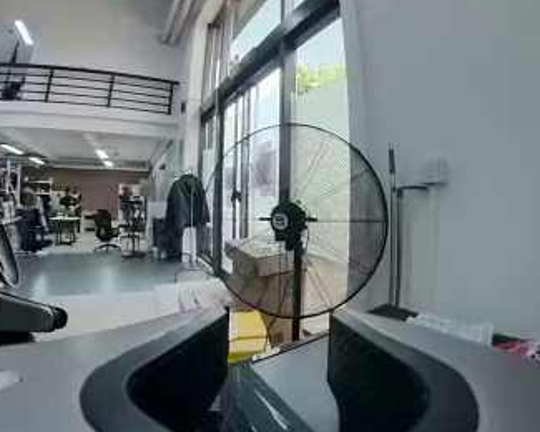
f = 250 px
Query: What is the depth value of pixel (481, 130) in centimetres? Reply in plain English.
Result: Along the camera's viewing axis, pixel (481, 130) is 60.6 cm out.
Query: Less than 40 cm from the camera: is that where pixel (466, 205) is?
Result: No
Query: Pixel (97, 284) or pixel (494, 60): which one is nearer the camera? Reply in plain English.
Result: Looking at pixel (97, 284) and pixel (494, 60), the camera sits closer to pixel (494, 60).
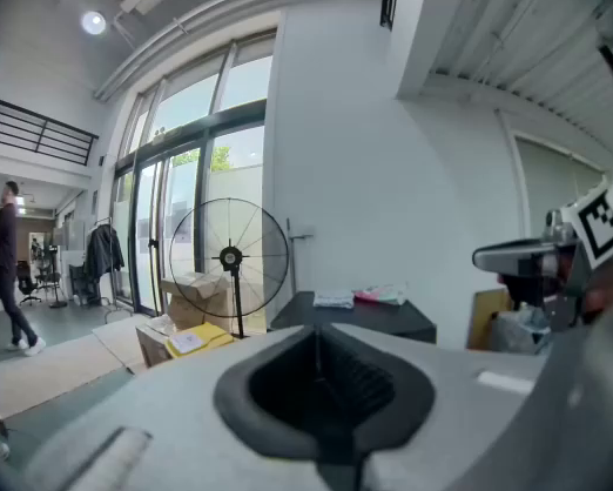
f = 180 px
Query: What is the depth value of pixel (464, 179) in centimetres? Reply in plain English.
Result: Along the camera's viewing axis, pixel (464, 179) is 105.1 cm out.
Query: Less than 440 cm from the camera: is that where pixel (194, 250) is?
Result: Yes
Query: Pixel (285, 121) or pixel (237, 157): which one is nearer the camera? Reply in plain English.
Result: Looking at pixel (285, 121) and pixel (237, 157), the camera sits closer to pixel (285, 121).
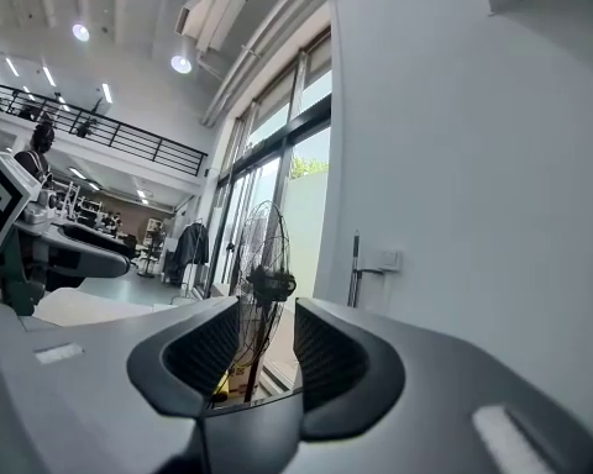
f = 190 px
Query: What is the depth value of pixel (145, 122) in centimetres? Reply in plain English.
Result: Along the camera's viewing axis, pixel (145, 122) is 309.3 cm out.
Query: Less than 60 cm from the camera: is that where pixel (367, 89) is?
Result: No
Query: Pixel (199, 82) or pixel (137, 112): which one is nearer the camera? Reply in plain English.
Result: Looking at pixel (199, 82) and pixel (137, 112), the camera sits closer to pixel (137, 112).
